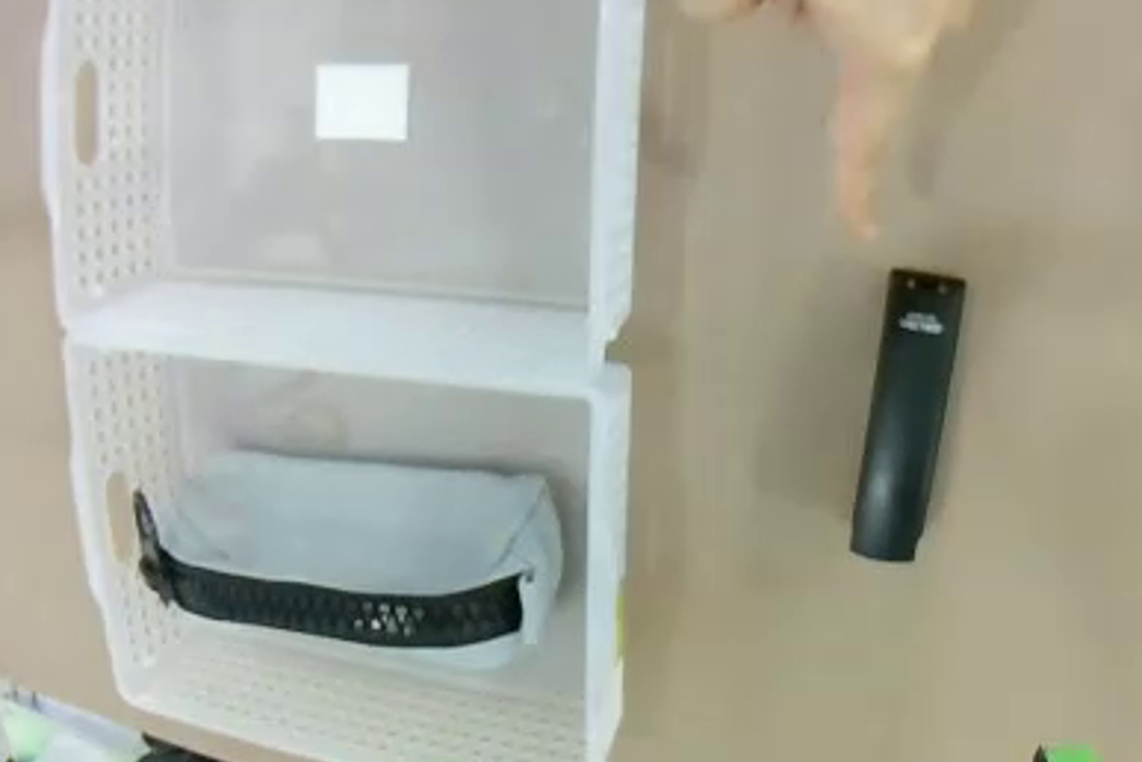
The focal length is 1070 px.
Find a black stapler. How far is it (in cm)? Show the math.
Location: (904, 412)
Edges: (886, 559), (929, 273)
Apparent size = sqrt((929 - 886)^2 + (559 - 273)^2) = 289 px
Physical size ≈ 11.7 cm
Depth = focal length * physical size / apparent size = 1070 * 11.7 / 289 = 43.3 cm
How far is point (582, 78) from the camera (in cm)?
44.0
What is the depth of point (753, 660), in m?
0.520
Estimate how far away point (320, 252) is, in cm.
49.2
